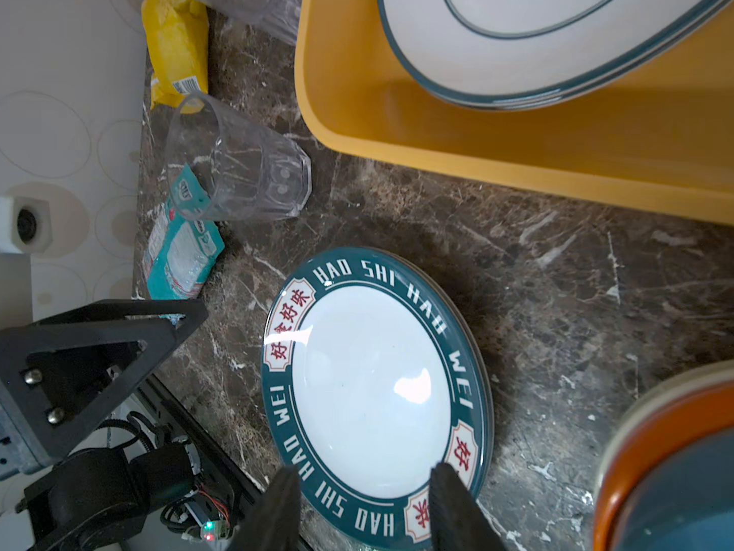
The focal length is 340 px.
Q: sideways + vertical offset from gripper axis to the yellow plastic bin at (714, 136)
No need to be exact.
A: Right by 15 centimeters and up by 8 centimeters.
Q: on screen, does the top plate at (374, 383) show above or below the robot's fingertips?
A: The top plate at (374, 383) appears above the robot's fingertips in the photo.
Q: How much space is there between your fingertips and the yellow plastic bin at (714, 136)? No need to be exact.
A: ~20 centimeters.
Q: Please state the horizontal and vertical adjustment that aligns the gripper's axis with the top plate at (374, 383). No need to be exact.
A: Right by 1 centimeter and down by 9 centimeters.
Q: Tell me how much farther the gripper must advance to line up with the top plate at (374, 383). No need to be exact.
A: ~14 centimeters.
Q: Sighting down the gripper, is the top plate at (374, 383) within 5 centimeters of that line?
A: No.
